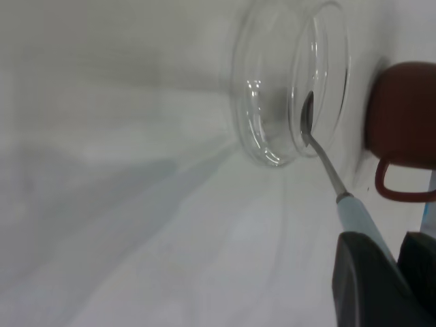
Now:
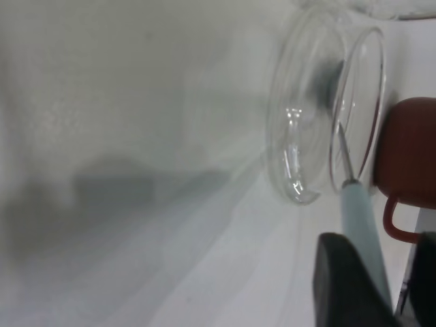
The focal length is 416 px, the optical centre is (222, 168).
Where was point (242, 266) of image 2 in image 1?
[212, 226]
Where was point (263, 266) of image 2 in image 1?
[238, 226]
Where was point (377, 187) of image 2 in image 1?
[370, 152]
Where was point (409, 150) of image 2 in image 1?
[395, 113]
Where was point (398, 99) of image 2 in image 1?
[390, 63]
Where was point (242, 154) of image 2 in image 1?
[200, 125]
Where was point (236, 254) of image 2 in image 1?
[205, 214]
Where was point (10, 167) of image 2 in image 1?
out of view
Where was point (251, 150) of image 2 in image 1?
[209, 120]
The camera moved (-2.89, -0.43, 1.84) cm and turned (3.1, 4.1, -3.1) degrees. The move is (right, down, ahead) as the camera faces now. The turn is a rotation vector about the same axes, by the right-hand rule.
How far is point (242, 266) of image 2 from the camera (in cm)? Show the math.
Match in image 1: (212, 226)
Lens distortion: small
Corrected for the turn = (212, 226) rotated by (-3.1, -4.1, 3.1) degrees = (178, 248)
Shift in x = 178 − 242 = -64 px
Pixels from centre = 178 − 222 = -44 px
Depth = (focal length × move right − pixels from centre × move ahead) ÷ shift = (416 × (-2.89) − (-44) × 1.84) ÷ (-64) = (-1202.24 − (-80.96)) ÷ (-64) = -1121.28 ÷ (-64) = 17.5 cm
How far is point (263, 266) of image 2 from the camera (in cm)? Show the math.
Match in image 1: (238, 226)
Lens distortion: small
Corrected for the turn = (238, 226) rotated by (-3.1, -4.1, 3.1) degrees = (204, 249)
Shift in x = 204 − 263 = -59 px
Pixels from centre = 204 − 222 = -18 px
Depth = (focal length × move right − pixels from centre × move ahead) ÷ shift = (416 × (-2.89) − (-18) × 1.84) ÷ (-59) = (-1202.24 − (-33.12)) ÷ (-59) = -1169.12 ÷ (-59) = 19.8 cm
